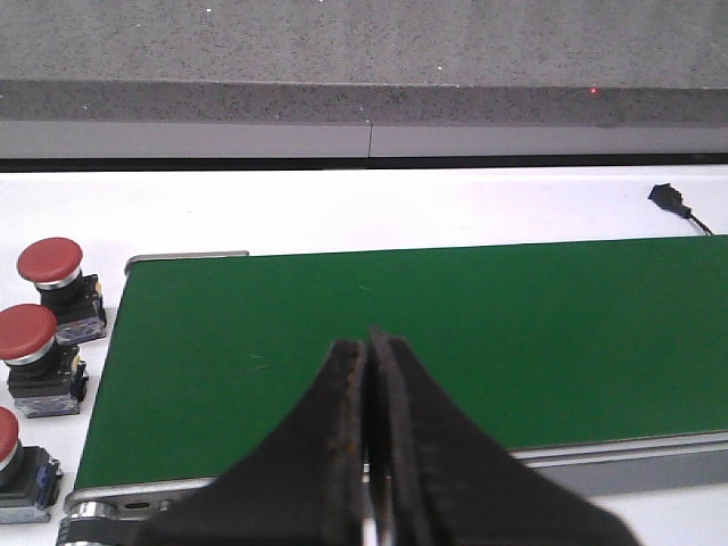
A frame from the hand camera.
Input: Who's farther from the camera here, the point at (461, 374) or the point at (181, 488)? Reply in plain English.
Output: For the point at (461, 374) versus the point at (181, 488), the deeper object is the point at (461, 374).
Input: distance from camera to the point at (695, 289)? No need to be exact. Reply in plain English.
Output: From the viewpoint of this photo, the point at (695, 289) is 15 inches away.
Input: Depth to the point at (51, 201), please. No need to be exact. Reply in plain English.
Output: The point at (51, 201) lies at roughly 20 inches from the camera.
